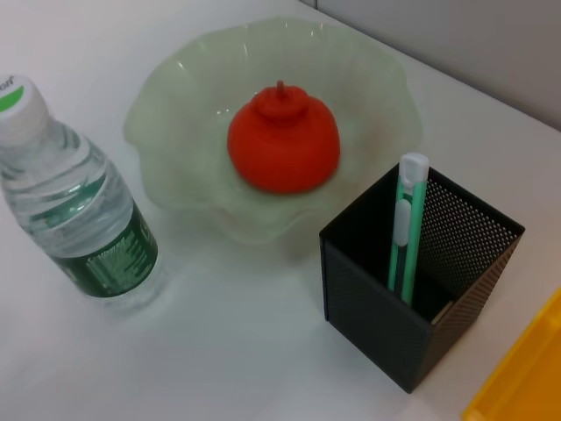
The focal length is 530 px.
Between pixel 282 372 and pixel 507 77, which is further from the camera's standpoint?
pixel 507 77

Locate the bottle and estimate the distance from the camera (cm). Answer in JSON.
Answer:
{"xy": [75, 219], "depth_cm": 28.5}

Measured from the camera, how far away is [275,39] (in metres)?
0.46

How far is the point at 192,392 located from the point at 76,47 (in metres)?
0.39

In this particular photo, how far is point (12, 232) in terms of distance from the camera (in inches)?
16.57

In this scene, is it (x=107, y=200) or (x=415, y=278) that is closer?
(x=107, y=200)

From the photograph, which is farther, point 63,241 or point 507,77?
point 507,77

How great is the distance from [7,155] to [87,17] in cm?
38.1

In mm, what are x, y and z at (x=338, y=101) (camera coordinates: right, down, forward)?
(44, -94, 452)

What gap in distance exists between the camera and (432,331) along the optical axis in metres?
0.24

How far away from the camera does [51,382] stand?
1.142 feet

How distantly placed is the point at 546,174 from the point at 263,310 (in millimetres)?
242

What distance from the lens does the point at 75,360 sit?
1.166ft

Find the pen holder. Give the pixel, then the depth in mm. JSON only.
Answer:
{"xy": [422, 350], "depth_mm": 266}

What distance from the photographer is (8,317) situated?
37.8 centimetres

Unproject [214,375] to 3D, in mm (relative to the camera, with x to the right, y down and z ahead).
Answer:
(-46, 105, 342)

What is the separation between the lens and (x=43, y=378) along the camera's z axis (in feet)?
1.15

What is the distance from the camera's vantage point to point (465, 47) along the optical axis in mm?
456

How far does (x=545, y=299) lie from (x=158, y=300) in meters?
0.26
